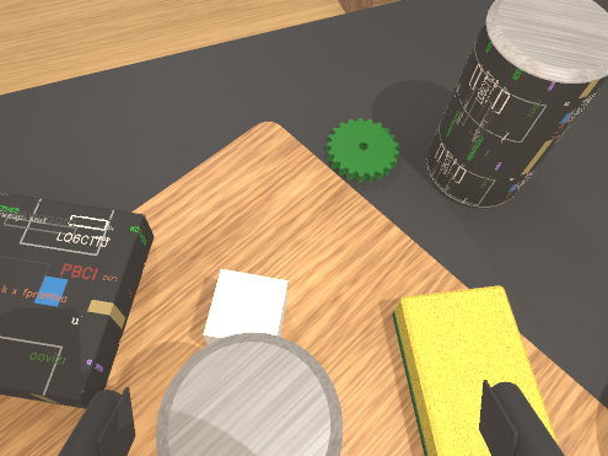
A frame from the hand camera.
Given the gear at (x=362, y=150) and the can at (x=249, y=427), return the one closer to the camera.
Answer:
Comparing the gear at (x=362, y=150) with the can at (x=249, y=427), the nearer to the camera is the can.
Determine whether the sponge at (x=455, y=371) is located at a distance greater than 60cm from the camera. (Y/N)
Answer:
N
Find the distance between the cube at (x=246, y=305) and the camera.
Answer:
From the lens, the cube at (x=246, y=305) is about 26.1cm away.
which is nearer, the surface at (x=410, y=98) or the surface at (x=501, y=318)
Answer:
Checking the surface at (x=410, y=98) against the surface at (x=501, y=318), the one with less depth is the surface at (x=501, y=318).
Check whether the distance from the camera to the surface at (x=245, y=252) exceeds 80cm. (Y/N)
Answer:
N
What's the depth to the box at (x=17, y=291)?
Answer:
The camera sees the box at (x=17, y=291) at a depth of 26.5cm.
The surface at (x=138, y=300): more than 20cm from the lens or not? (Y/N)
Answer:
Y
